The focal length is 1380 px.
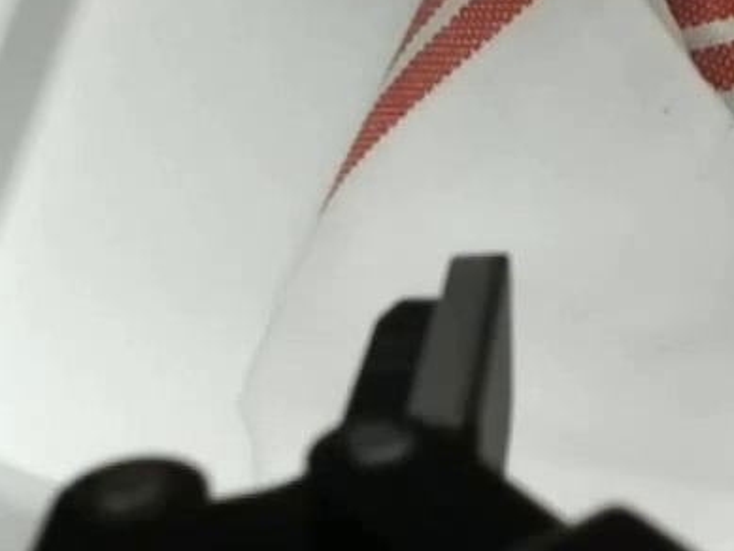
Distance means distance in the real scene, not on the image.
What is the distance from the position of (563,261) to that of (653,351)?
0.027 m

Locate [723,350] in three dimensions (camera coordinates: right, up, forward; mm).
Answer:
(70, -15, 269)

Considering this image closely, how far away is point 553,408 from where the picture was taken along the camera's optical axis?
295 mm

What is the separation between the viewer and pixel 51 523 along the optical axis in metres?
0.111

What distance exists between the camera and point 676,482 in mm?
286

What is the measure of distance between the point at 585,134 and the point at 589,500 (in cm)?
8.0

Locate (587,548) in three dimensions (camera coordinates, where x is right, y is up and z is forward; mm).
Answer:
(15, -19, 95)

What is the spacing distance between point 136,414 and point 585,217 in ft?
0.499

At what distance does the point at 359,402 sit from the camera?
13.0cm

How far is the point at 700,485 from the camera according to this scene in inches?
11.17

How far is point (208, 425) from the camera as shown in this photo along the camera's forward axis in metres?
0.377

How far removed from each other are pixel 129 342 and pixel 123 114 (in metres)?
0.059

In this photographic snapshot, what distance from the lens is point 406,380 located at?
0.131 metres

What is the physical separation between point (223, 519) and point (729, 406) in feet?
0.590

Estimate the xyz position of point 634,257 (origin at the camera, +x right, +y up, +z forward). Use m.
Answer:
(0.054, 0.003, 0.276)

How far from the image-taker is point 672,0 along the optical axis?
0.276 meters

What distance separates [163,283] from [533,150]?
0.128m

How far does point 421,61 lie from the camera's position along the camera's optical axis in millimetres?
294
